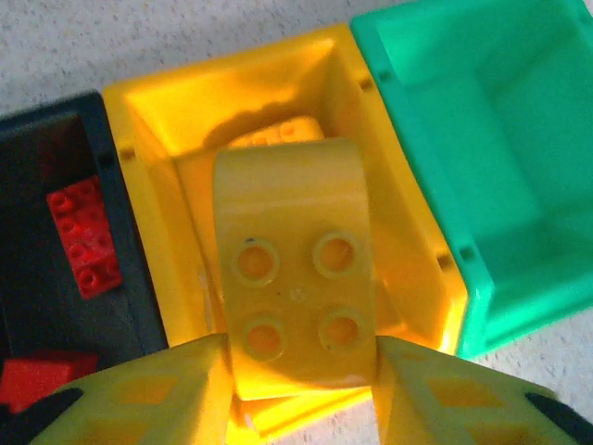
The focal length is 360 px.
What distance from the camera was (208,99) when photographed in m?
0.182

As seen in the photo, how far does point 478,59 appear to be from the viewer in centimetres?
23.6

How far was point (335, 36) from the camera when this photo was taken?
0.172 metres

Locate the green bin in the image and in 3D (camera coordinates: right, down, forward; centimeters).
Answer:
(417, 56), at (7.1, -9.8, 21.1)

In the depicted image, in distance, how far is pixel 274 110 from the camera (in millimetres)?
208

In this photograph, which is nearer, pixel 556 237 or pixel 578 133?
pixel 578 133

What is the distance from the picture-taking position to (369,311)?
8.0cm

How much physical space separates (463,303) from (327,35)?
0.138 metres

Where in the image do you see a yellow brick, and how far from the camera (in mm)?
[296, 250], 77 mm

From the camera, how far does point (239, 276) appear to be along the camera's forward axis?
76 mm

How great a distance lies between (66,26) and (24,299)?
0.188m

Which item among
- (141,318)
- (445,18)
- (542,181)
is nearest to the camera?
(141,318)

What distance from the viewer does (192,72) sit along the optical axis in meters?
0.164

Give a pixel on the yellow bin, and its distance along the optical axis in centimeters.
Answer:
(153, 102), 16.9 centimeters

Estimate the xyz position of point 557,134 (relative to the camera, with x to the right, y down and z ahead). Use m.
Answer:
(0.154, -0.051, 0.211)

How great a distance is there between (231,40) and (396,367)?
0.251 m

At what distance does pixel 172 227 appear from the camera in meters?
0.162

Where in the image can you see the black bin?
[23, 176]

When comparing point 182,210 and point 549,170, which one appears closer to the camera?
point 182,210

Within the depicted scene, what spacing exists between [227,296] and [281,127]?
13.8 centimetres

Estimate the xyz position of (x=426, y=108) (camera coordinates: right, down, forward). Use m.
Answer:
(0.090, -0.079, 0.248)
